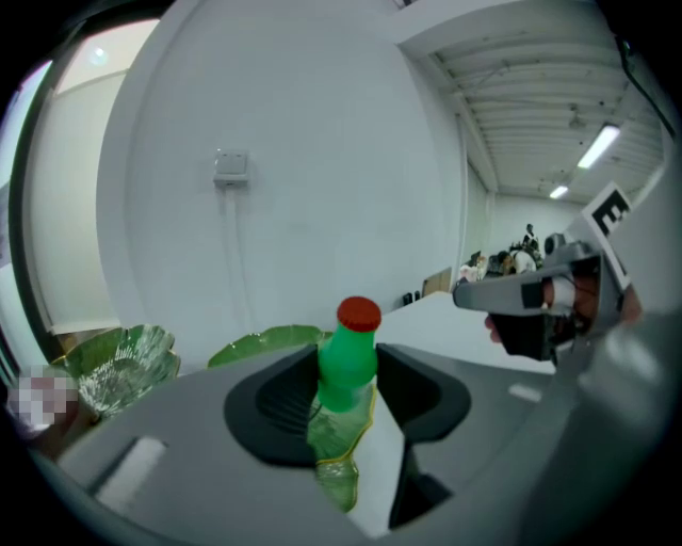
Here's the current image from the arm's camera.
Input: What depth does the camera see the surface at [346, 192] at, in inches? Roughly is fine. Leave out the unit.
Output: 21
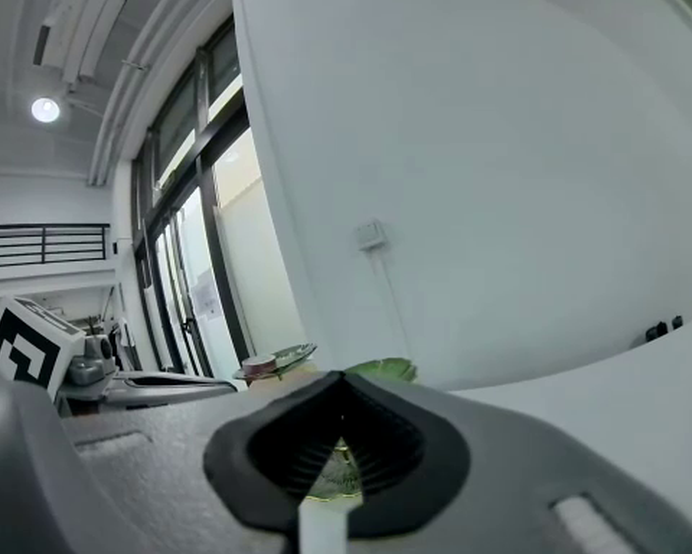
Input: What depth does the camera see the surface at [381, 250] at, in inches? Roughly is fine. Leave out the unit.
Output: 27
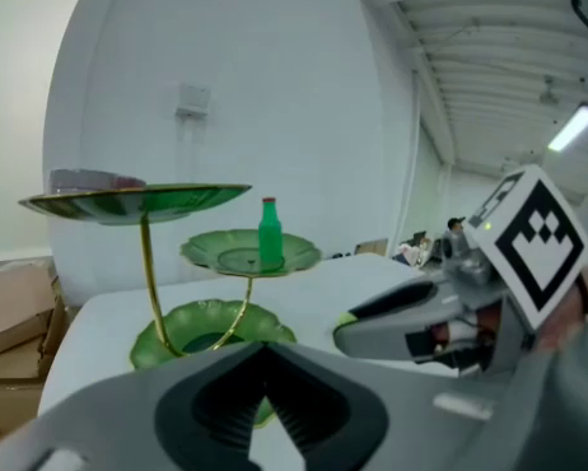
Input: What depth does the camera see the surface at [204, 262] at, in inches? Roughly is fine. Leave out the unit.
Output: 8
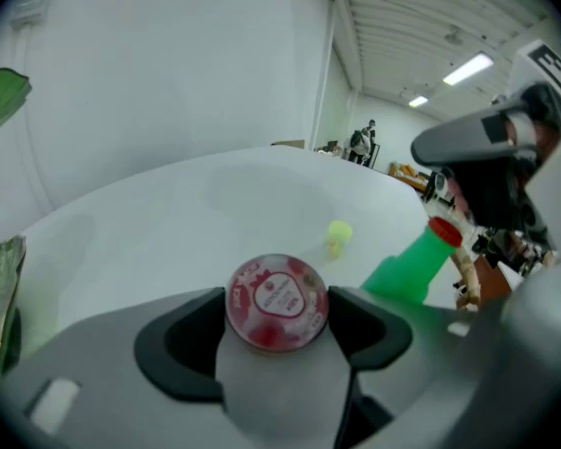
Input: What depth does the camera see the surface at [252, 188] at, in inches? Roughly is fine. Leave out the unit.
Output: 10
